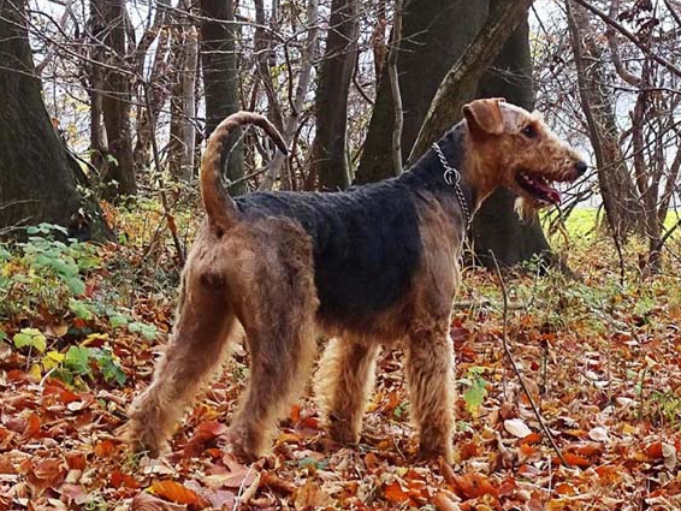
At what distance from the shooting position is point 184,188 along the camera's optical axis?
9.08 metres

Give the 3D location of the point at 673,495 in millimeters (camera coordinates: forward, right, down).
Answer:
(3355, 1368, 989)

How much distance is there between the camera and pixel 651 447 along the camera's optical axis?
397cm

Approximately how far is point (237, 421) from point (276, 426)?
0.65 ft

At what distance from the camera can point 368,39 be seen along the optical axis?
1065 cm

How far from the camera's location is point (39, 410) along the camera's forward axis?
444 cm

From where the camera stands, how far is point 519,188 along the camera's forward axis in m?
4.88

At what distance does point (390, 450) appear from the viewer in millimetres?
4485

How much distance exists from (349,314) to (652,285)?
525cm

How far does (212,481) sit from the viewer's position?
11.3 feet

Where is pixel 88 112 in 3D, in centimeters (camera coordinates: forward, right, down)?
(1917, -590, -335)

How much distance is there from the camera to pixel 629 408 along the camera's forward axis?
4884 millimetres

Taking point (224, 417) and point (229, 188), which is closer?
point (224, 417)

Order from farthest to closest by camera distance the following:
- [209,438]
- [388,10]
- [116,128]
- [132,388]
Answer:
[116,128] → [388,10] → [132,388] → [209,438]

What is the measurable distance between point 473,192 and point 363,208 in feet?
2.87

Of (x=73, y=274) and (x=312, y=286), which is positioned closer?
(x=312, y=286)

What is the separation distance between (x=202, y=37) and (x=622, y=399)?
5.73 metres

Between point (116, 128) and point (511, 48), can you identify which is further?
point (116, 128)

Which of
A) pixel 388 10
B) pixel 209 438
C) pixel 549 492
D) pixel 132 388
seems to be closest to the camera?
pixel 549 492

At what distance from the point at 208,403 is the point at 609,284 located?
4.85 metres

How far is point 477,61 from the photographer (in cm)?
676

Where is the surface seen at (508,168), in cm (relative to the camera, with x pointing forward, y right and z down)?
(485, 100, -51)

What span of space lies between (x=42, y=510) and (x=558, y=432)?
109 inches
